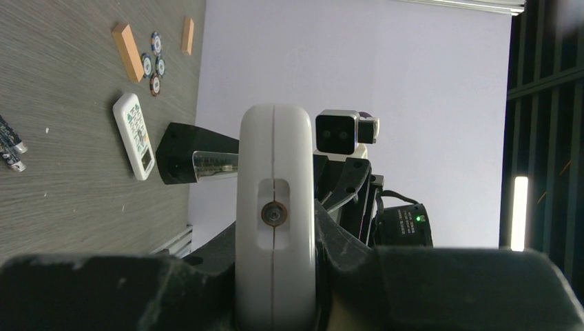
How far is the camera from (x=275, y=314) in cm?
6.1

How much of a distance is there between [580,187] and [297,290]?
269.4cm

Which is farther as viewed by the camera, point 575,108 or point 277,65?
point 575,108

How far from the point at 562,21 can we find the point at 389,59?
2.303 m

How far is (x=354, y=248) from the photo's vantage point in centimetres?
8.3

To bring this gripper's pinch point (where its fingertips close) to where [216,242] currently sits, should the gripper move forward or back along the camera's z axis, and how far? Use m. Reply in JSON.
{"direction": "back", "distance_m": 0.062}

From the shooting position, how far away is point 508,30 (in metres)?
0.910

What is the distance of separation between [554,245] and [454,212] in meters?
1.832

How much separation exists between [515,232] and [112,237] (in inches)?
109.75

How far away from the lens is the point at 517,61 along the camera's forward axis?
97.03 inches

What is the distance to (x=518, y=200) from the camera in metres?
2.309

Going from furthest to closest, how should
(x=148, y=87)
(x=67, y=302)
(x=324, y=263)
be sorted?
(x=148, y=87) > (x=324, y=263) > (x=67, y=302)

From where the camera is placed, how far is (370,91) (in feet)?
2.861

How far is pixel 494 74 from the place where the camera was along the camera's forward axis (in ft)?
2.960

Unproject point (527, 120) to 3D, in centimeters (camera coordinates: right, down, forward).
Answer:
(190.9, -37.0, 237.7)

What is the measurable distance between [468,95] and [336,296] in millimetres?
1012

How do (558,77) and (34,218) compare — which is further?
(558,77)

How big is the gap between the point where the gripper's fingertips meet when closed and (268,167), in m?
0.087

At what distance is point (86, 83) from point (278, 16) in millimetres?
658

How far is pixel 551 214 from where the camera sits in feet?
6.766

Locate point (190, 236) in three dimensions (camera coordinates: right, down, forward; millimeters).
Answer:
(-284, 198, 829)

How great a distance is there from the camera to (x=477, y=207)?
885 millimetres

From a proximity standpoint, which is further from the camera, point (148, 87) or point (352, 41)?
point (352, 41)

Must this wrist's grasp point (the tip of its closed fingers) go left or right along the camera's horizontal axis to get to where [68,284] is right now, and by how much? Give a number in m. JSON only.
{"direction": "left", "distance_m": 0.021}

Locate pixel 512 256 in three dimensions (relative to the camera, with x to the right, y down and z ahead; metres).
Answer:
(0.027, 0.011, 0.035)

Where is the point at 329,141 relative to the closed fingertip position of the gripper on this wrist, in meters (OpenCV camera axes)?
(0.042, -0.044, 0.156)

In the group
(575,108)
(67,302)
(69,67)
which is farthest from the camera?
(575,108)
